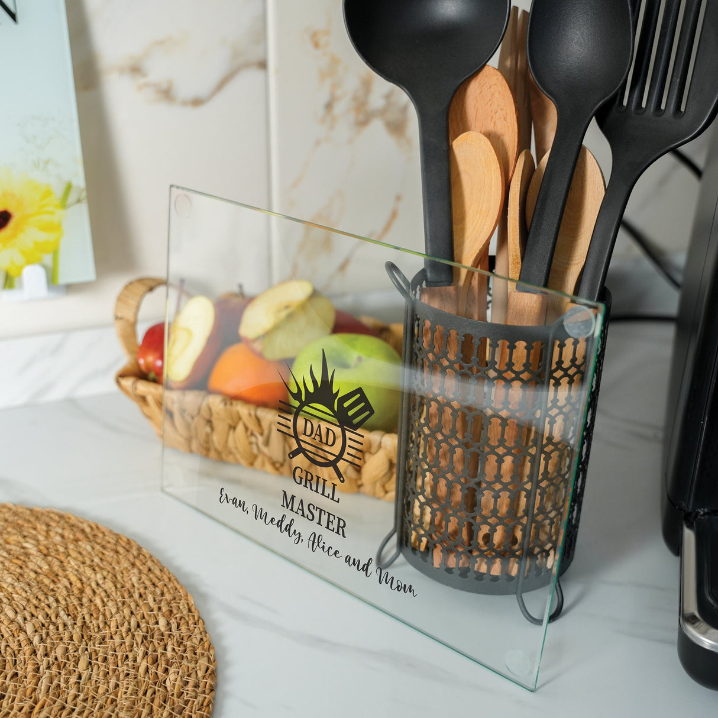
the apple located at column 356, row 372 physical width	2.6 inches.
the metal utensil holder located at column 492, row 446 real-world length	6.3 inches.
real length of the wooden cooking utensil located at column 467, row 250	10.1 inches.
